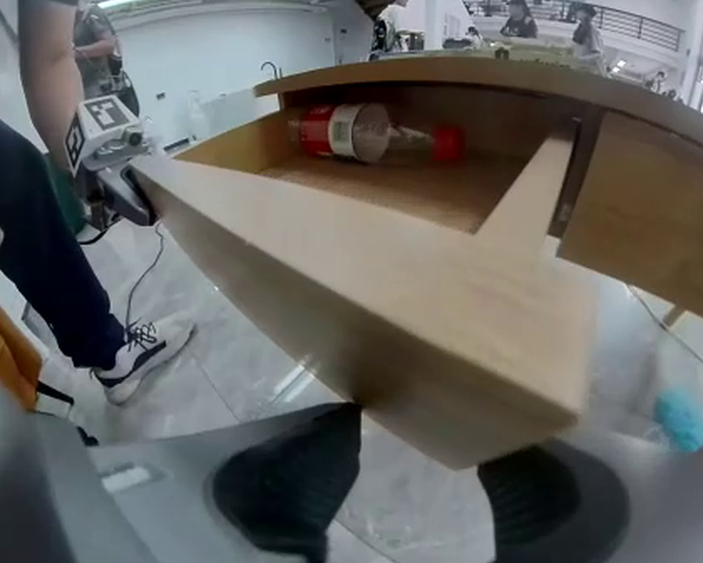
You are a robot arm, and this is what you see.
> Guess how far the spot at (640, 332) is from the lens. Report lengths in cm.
36.6
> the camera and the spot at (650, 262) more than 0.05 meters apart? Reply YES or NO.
YES
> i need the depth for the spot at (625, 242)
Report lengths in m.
0.111
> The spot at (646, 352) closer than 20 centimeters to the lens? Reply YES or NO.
NO
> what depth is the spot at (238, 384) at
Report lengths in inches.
20.4
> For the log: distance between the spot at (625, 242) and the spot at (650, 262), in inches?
1.1
